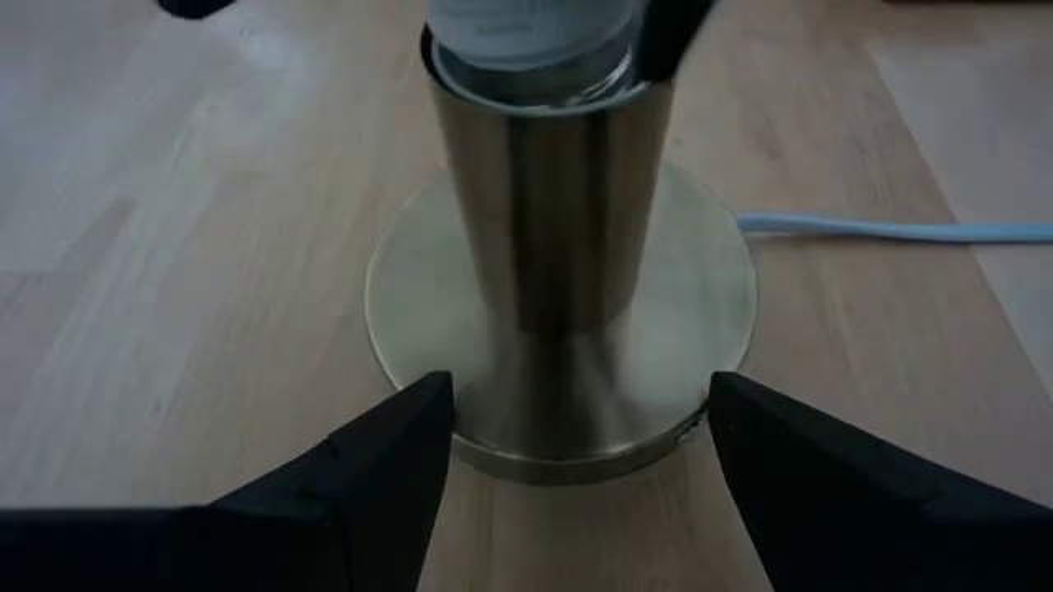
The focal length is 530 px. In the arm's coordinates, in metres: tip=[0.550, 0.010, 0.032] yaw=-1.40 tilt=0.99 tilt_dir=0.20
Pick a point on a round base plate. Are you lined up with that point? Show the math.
Round base plate: pixel (413, 305)
Where the gripper would land if it went straight down: (578, 435)
Error right in the picture ≈ -0.043 m
Error up in the picture ≈ 0.037 m
Picture right, in the arm's axes = (cos(yaw), sin(yaw)) = (cos(-1.40), sin(-1.40)) = (0.170, -0.985)
Picture up, in the arm's axes = (-sin(yaw), cos(yaw)) = (0.985, 0.170)
Move = error right × picture right + error up × picture up = -0.043 × (0.170, -0.985) + 0.037 × (0.985, 0.170) = (0.029, 0.049) m
New position = tip + move = (0.550, 0.010) + (0.029, 0.049) = (0.579, 0.059) m
Distance to move = √(0.029² + 0.049²) = 0.057 m
Lined up (within 0.02 m)? 0.057 ≥ 0.02, so no
